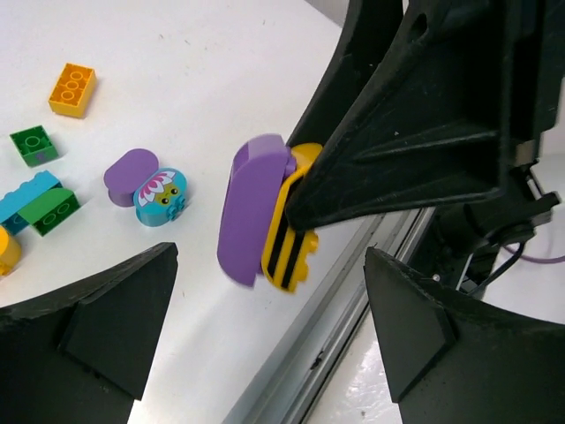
Measure longest side of the purple lego at <263, 162>. Give it in millimeters. 62 mm
Please work out how wide the purple lego at <263, 162> is. Give it in millimeters. 20 mm
What is the true 3D distance from the purple lego at <263, 162> to the yellow lego at <71, 94>? Give it in millimeters. 382 mm
What's the z-distance of the purple lego at <263, 162> from the camera? Give it in millimeters. 131 mm
